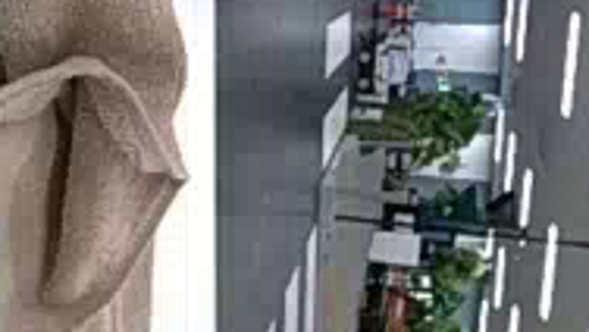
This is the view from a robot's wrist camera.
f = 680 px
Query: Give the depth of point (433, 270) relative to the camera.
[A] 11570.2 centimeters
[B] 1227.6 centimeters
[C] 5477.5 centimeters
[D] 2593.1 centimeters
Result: [B]
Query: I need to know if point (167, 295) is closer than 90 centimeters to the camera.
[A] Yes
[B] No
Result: [A]
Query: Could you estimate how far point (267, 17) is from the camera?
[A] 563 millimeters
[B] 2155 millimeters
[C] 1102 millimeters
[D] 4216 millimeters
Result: [D]
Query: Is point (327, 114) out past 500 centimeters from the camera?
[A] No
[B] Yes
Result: [B]
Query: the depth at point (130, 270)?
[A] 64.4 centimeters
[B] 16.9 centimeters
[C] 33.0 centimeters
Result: [C]
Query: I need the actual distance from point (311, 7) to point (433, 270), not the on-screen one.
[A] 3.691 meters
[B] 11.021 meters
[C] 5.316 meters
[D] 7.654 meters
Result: [D]
